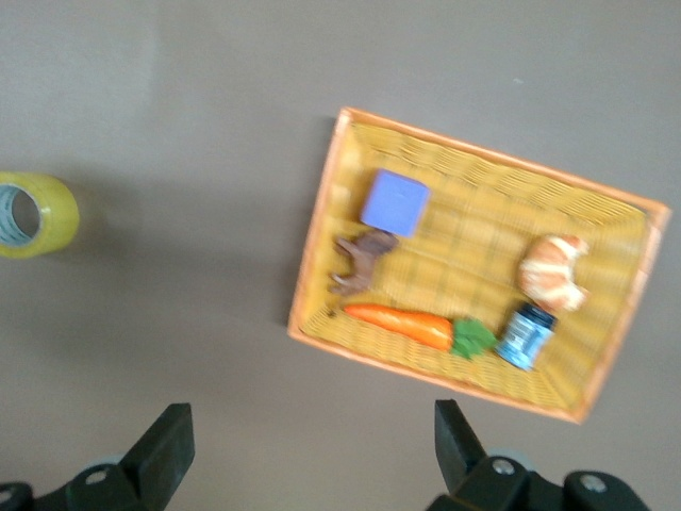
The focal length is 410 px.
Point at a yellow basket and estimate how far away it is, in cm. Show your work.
Location: (495, 201)
Edges: (312, 221), (631, 317)
Size in the image = sqrt((631 - 312)**2 + (317 - 221)**2) = 333 px
Actual size ~ 39.9 cm
Depth = focal length * actual size / size in the image = 410 * 39.9 / 333 = 49.1 cm
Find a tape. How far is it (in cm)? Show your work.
Location: (38, 194)
Edges: (39, 174), (39, 253)
Size in the image = 253 - 174 = 79 px
Actual size ~ 10.1 cm
Depth = focal length * actual size / size in the image = 410 * 10.1 / 79 = 52.4 cm
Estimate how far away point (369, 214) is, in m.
0.478
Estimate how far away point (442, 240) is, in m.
0.540
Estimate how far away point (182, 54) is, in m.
0.519
